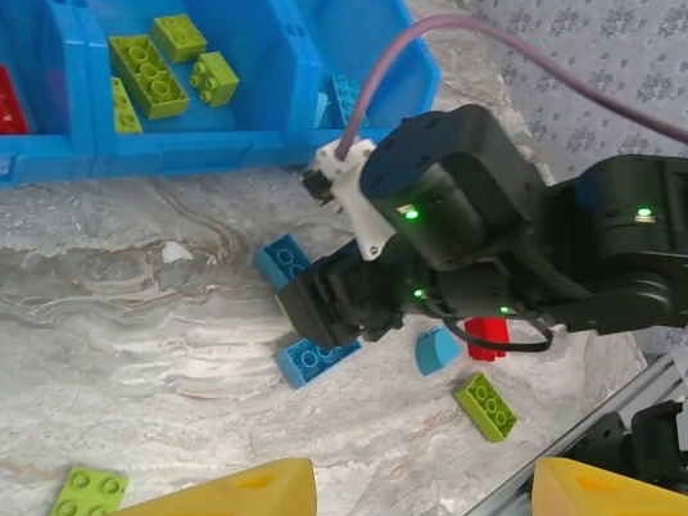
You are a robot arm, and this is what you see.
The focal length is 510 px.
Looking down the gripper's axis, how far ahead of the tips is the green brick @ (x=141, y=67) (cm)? Measured along the approach axis, the fingertips are short of the green brick @ (x=141, y=67) by 36.2 cm.
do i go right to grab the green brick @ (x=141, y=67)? nope
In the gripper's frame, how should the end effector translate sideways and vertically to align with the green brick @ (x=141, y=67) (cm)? The alignment correction needed for the green brick @ (x=141, y=67) in the gripper frame is 22.3 cm left and 6.5 cm up.
